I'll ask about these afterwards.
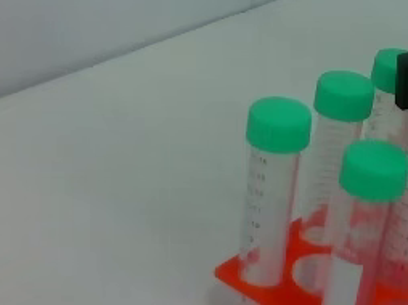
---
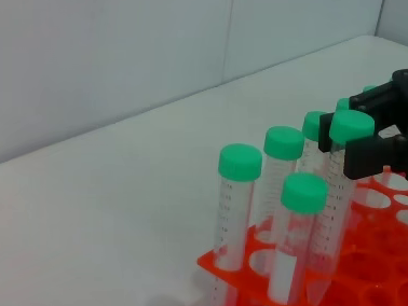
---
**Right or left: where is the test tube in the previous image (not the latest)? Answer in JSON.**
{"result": "right"}

